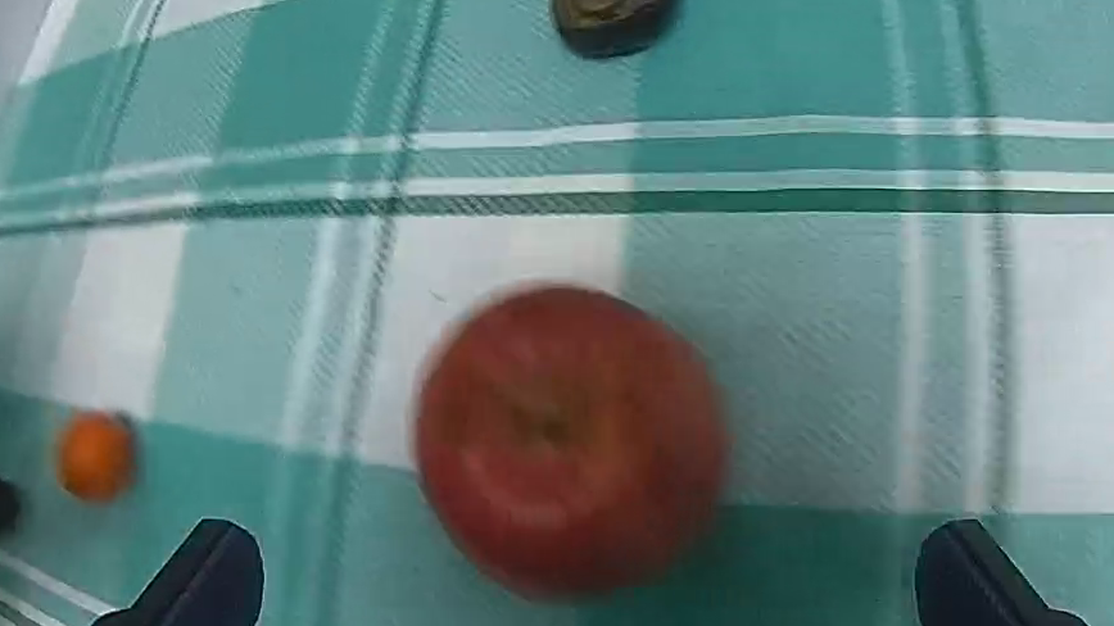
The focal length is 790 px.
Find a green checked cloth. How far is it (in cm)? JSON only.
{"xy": [1088, 162], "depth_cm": 17.8}
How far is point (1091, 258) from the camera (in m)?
0.171
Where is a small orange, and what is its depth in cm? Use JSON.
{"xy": [98, 450], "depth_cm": 23.2}
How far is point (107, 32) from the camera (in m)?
0.347
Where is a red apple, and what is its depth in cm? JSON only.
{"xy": [569, 422], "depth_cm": 14.6}
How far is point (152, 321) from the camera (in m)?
0.265
